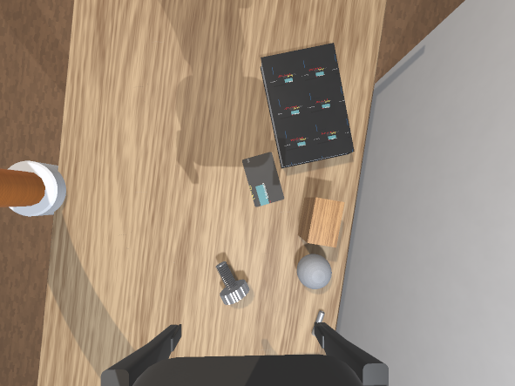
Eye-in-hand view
What two moves in the plane at right angles to the fingers would put the TCP in line with the book? (Unit: cm)
Shift 9.4 centimeters to the right and 25.8 centimeters up.
What advance is still needed to bring the fingertips level with the ball? (Unit: cm)
About 18.3 centimeters, forward only.
Say the move that gets the fingers lined up with the block. (Unit: cm)
Shift 10.5 centimeters to the right and 7.0 centimeters up.
tcp to the bolt along the approach axis, how far
(Unit: cm)
20.8 centimeters.
Moving forward 8 centimeters along where it's aimed, does the hand stay short of the block? (yes/no)
yes
The card, relative to the gripper: left side or right side?
right
